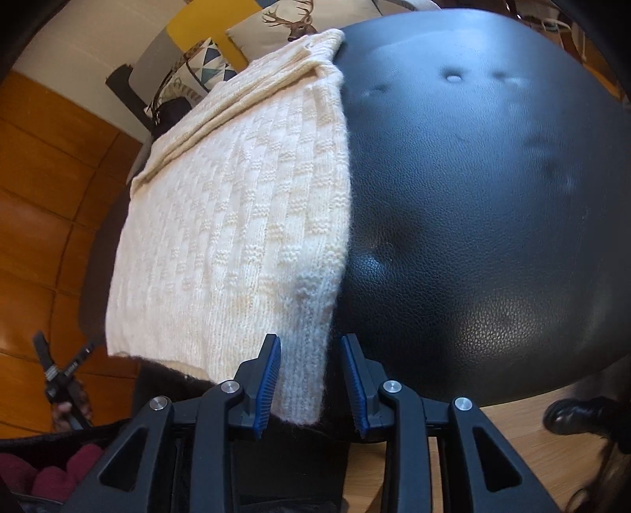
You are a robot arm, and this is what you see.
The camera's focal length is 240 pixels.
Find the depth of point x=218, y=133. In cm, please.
27.7 centimetres.
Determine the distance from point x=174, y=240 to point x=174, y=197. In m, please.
0.081 metres.
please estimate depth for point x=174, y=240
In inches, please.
9.2 inches.
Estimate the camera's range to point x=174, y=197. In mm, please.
271 millimetres.
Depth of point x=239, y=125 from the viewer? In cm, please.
25.2 centimetres.
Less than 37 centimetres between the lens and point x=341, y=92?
Yes.
